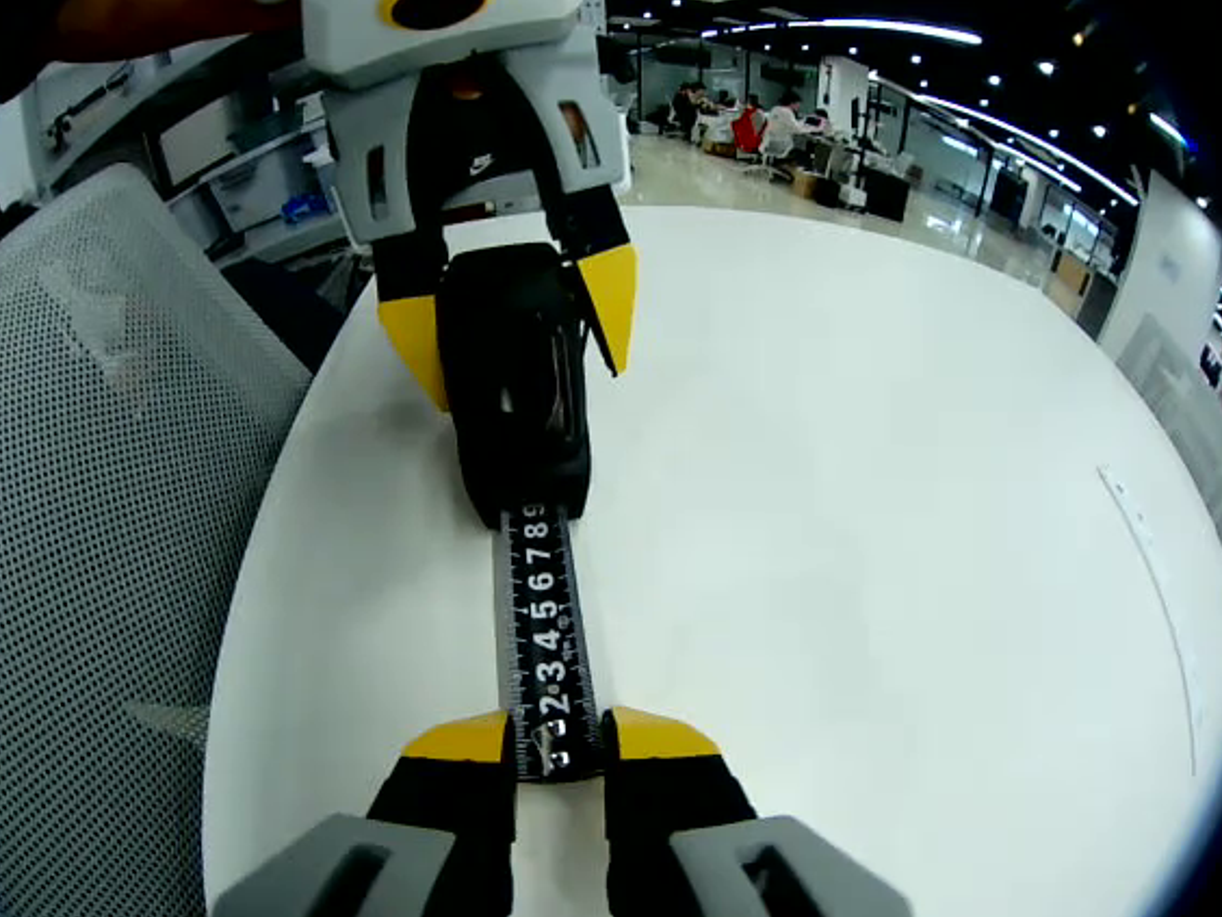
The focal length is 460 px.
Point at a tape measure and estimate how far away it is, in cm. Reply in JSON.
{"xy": [553, 709], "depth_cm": 11.6}
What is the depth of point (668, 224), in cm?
39.3
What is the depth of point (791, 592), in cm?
14.6
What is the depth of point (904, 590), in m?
0.14
